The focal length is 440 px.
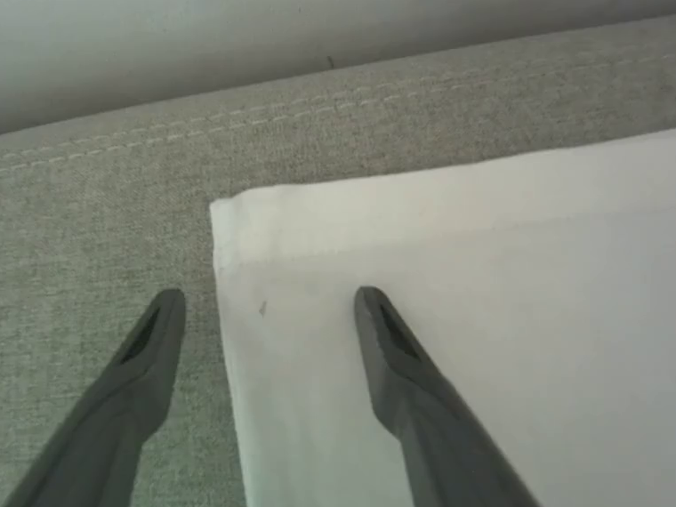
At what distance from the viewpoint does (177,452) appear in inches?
4.36

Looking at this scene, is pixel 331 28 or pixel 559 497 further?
pixel 331 28

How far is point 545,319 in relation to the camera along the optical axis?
12.2cm

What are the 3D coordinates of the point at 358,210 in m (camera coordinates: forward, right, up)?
(0.128, 0.005, 0.012)

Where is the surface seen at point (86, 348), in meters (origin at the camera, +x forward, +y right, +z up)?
(0.118, -0.071, -0.027)

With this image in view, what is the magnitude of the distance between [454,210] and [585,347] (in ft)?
0.16

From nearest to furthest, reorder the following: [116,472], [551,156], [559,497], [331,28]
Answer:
[116,472] → [559,497] → [551,156] → [331,28]

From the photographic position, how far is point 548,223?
0.424 feet

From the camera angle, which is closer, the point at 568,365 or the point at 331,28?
the point at 568,365

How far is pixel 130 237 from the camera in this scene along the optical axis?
0.12m

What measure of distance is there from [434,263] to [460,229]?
1.3cm

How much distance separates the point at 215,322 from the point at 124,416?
0.175ft

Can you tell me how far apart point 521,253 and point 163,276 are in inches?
4.00

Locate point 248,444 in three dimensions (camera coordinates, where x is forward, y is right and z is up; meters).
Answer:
(0.110, -0.023, -0.048)

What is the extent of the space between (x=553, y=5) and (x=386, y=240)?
0.546 ft

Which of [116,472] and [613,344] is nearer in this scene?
[116,472]

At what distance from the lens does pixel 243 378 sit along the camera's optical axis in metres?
0.12

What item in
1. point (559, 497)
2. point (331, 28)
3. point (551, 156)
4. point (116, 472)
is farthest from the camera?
point (331, 28)

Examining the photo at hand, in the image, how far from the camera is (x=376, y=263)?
0.411ft

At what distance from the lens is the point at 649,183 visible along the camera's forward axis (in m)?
0.13

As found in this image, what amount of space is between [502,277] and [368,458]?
59 mm

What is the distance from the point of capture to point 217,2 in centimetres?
17.9

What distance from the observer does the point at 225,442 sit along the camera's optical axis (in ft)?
0.37
